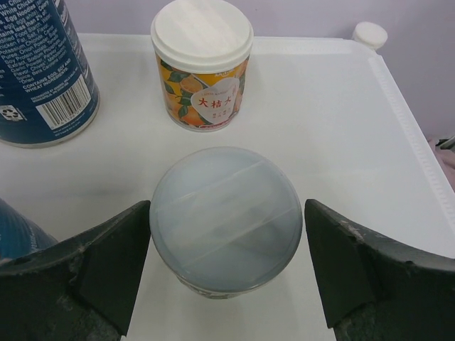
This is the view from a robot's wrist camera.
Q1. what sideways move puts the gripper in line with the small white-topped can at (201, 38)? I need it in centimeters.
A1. About 1.6 cm left.

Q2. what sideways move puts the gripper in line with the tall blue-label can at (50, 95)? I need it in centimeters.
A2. About 11.0 cm left.

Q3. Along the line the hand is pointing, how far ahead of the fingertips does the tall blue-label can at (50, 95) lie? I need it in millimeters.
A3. I'd say 65 mm.

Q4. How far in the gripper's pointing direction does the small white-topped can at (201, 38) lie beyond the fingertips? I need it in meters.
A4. 0.091 m.

